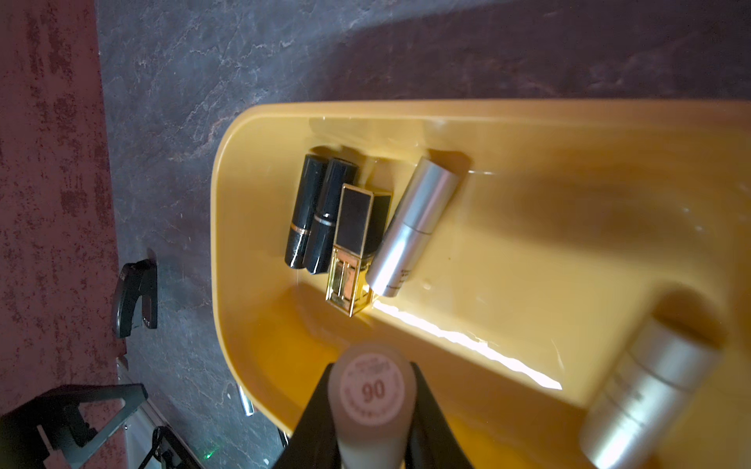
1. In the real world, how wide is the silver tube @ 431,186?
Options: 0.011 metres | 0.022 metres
0.022 metres
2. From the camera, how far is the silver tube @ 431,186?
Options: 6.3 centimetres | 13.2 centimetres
13.2 centimetres
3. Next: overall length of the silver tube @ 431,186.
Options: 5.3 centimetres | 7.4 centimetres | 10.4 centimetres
7.4 centimetres
